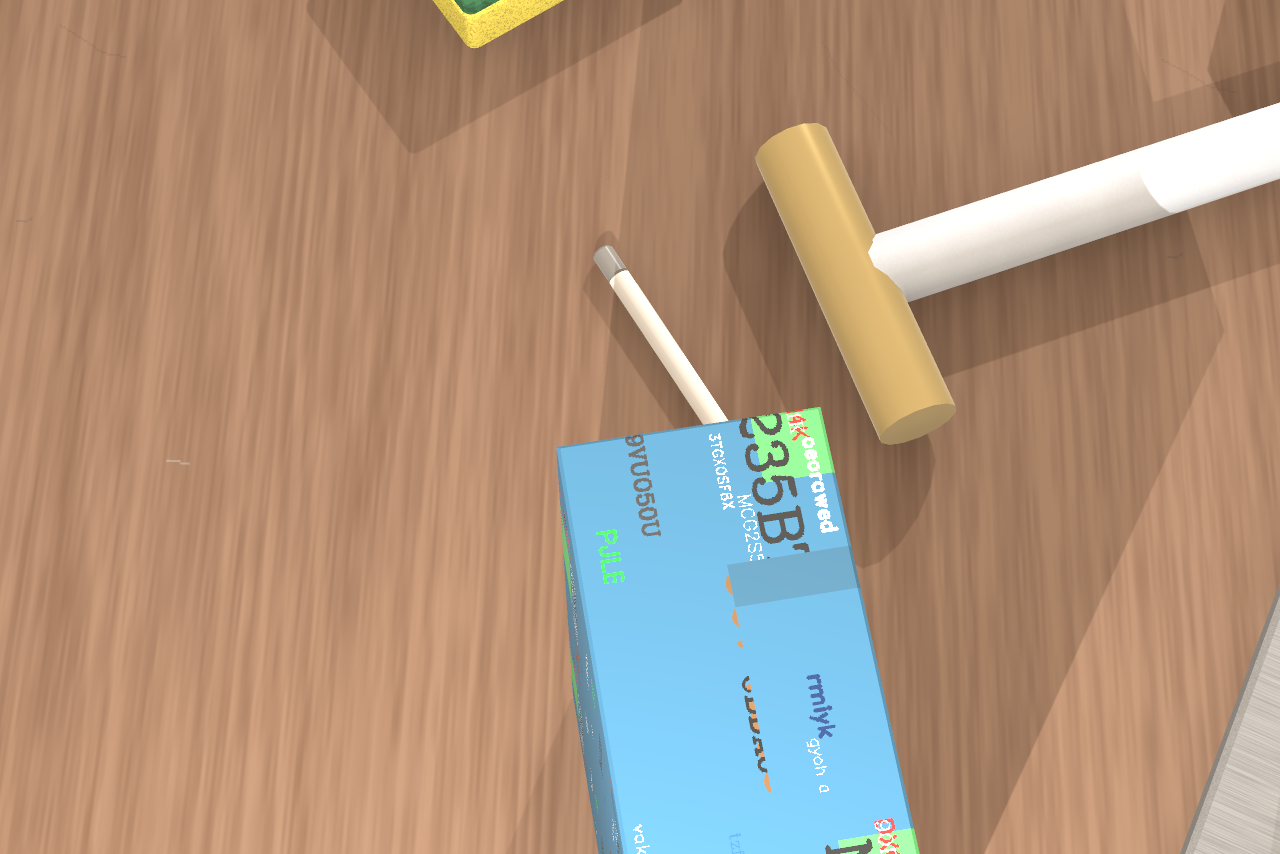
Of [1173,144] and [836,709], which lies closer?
[836,709]

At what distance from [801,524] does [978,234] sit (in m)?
0.260

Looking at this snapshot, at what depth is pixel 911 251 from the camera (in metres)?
0.664

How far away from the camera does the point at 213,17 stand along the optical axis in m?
0.726

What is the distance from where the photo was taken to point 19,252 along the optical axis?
688 millimetres

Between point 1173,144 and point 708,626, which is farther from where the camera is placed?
point 1173,144

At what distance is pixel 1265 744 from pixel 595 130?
11.93 inches

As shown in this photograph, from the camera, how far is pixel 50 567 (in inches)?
25.40

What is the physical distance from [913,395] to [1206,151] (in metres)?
0.138

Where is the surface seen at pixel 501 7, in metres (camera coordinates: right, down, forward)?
(-0.048, -0.147, 0.707)

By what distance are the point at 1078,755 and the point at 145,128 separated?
38.1 cm

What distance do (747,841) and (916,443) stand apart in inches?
10.96

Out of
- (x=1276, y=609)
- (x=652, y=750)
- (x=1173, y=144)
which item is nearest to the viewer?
(x=652, y=750)

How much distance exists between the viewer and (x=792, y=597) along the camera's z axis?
0.428 metres

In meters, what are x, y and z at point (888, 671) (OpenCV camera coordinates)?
(0.078, 0.077, 0.636)

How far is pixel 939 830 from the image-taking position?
0.617 meters

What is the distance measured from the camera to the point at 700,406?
0.662 meters

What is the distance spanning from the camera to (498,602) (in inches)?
25.30

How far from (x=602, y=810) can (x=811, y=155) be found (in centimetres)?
26.2

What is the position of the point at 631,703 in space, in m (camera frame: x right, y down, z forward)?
(-0.002, 0.057, 0.418)

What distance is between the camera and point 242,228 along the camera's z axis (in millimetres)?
693

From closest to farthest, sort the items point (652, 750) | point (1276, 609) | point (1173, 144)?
1. point (652, 750)
2. point (1276, 609)
3. point (1173, 144)
